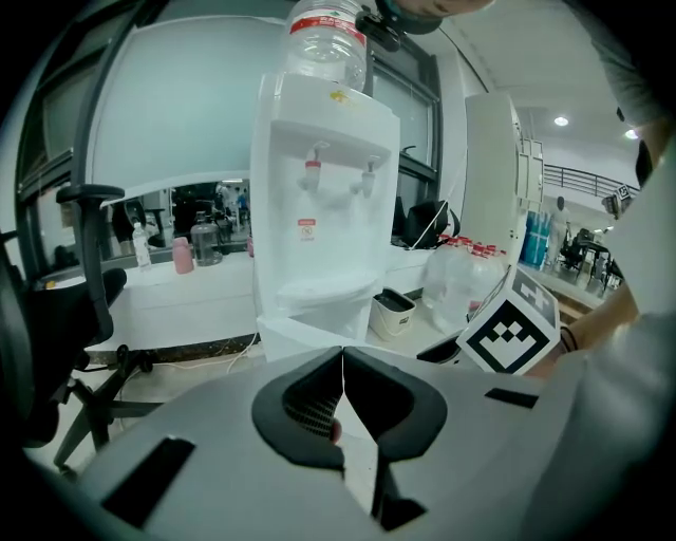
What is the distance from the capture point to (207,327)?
0.499 m

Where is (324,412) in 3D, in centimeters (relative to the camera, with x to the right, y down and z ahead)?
(-0.9, 9.3, 8.1)

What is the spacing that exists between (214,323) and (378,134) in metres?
0.785

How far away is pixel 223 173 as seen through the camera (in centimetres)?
61.6

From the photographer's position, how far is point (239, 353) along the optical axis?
578 mm

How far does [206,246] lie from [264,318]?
1.690 ft

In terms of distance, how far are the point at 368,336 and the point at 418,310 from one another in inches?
17.63

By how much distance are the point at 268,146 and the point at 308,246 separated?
18.4 centimetres

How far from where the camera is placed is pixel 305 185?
0.263 m

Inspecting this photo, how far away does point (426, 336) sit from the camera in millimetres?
758

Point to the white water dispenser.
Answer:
(316, 190)

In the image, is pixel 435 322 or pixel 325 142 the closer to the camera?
pixel 325 142

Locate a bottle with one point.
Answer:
[327, 37]

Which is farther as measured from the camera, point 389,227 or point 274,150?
point 389,227

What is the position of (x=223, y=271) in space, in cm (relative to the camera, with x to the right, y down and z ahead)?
(-43.5, 1.2, 52.1)

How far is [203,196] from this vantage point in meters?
0.631

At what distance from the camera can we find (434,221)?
94.1 cm

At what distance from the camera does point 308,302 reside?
0.291 meters

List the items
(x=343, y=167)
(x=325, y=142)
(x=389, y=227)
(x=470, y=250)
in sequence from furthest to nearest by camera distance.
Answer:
(x=470, y=250), (x=389, y=227), (x=343, y=167), (x=325, y=142)
